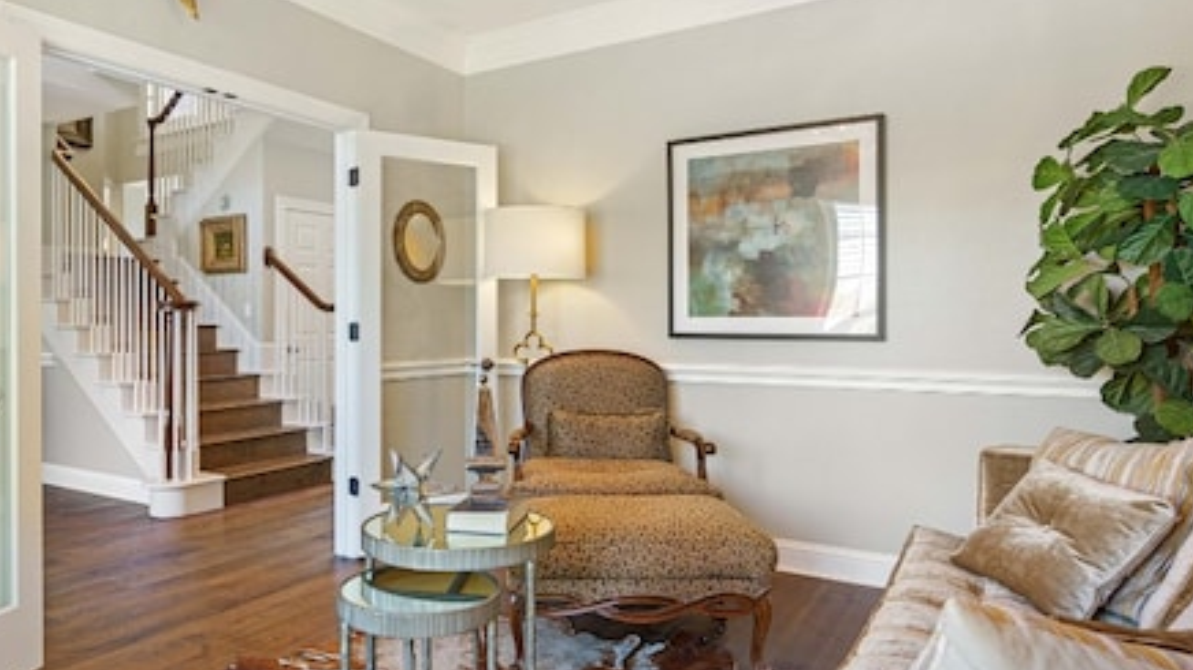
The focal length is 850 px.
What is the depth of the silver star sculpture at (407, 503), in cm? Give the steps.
Opposite edges: (401, 455), (399, 541)
Actual span ≈ 20.6 cm
Apparent span = √((401 − 399)² + (541 − 455)²) = 86 px
Distance from the camera = focal length × actual span / apparent span = 850 × 20.6 / 86 = 203.6 cm
